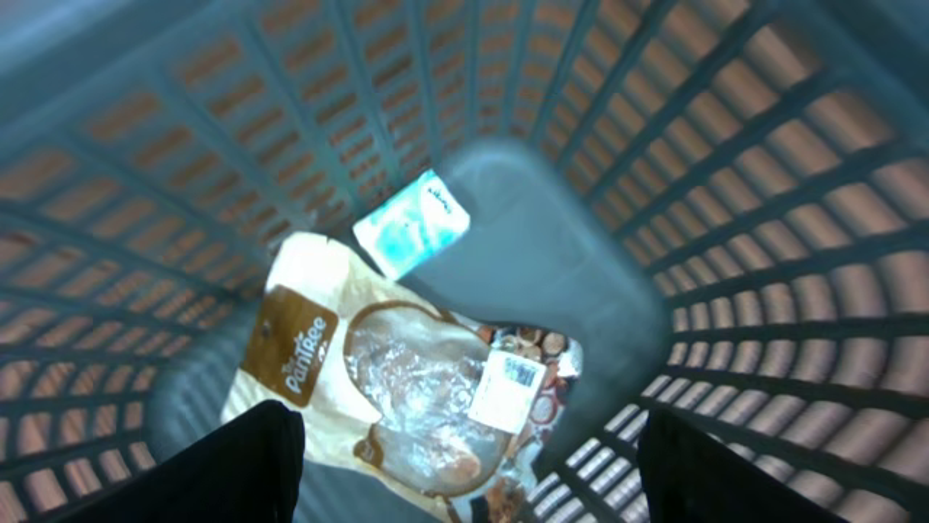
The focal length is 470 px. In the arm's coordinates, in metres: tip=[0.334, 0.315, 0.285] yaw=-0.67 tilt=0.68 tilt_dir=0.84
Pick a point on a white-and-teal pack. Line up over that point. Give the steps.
White-and-teal pack: at (421, 220)
Going straight down, the gripper lands at: (448, 389)
Gap right in the picture ≈ -0.021 m
Gap up in the picture ≈ 0.120 m
Picture right, in the arm's axes = (cos(yaw), sin(yaw)) = (cos(-0.67), sin(-0.67)) = (0.784, -0.621)
Picture up, in the arm's axes = (-sin(yaw), cos(yaw)) = (0.621, 0.784)
Move = gap right * picture right + gap up * picture up = -0.021 * (0.784, -0.621) + 0.120 * (0.621, 0.784) = (0.058, 0.107) m
Goal = tip + move = (0.334, 0.315) + (0.058, 0.107) = (0.392, 0.422) m
Length of the move = sqrt(0.058^2 + 0.107^2) = 0.122 m
Lined up to begin with (within 0.02 m)? 0.122 >= 0.02, so no
